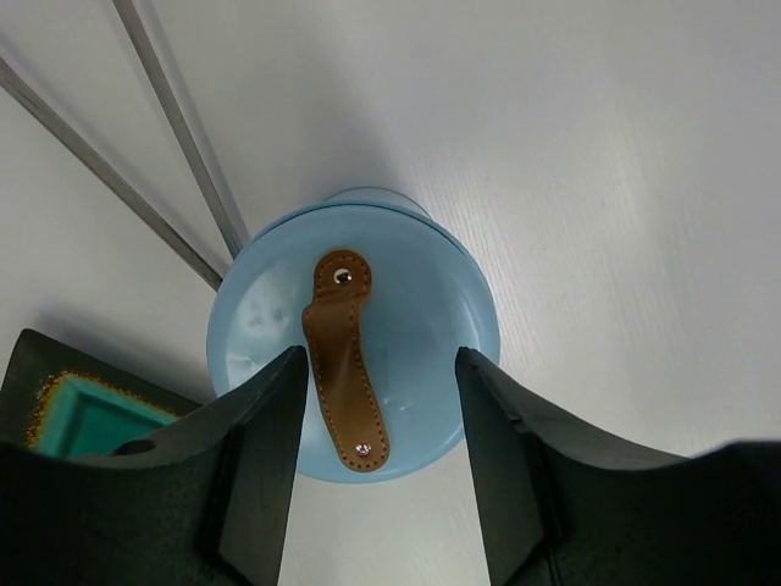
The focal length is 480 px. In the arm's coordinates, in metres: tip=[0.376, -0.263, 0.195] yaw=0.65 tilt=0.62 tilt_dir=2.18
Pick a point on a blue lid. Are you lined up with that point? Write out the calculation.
Blue lid: pixel (430, 308)
Spot straight below the gripper: (385, 338)
Gap right in the picture: about 0.016 m
Gap up in the picture: about 0.010 m
Picture right, in the arm's axes = (cos(yaw), sin(yaw)) = (cos(0.65), sin(0.65)) = (0.796, 0.605)
Picture up, in the arm's axes = (-sin(yaw), cos(yaw)) = (-0.605, 0.796)
Move = gap right * picture right + gap up * picture up = 0.016 * (0.796, 0.605) + 0.010 * (-0.605, 0.796) = (0.007, 0.018) m
Target = tip + move = (0.376, -0.263) + (0.007, 0.018) = (0.383, -0.245) m
Distance to move = sqrt(0.007^2 + 0.018^2) = 0.019 m
Lined up (within 0.02 m)? 0.019 < 0.02, so yes
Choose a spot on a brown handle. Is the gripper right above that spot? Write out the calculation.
Brown handle: pixel (343, 274)
Spot straight below the gripper: (385, 338)
Gap right in the picture: about -0.015 m
Gap up in the picture: about 0.024 m
Picture right, in the arm's axes = (cos(yaw), sin(yaw)) = (cos(0.65), sin(0.65)) = (0.796, 0.605)
Picture up, in the arm's axes = (-sin(yaw), cos(yaw)) = (-0.605, 0.796)
Move = gap right * picture right + gap up * picture up = -0.015 * (0.796, 0.605) + 0.024 * (-0.605, 0.796) = (-0.026, 0.010) m
Target = tip + move = (0.376, -0.263) + (-0.026, 0.010) = (0.350, -0.253) m
Distance to move = sqrt((-0.026)^2 + 0.010^2) = 0.028 m
Lined up (within 0.02 m)? 0.028 >= 0.02, so no
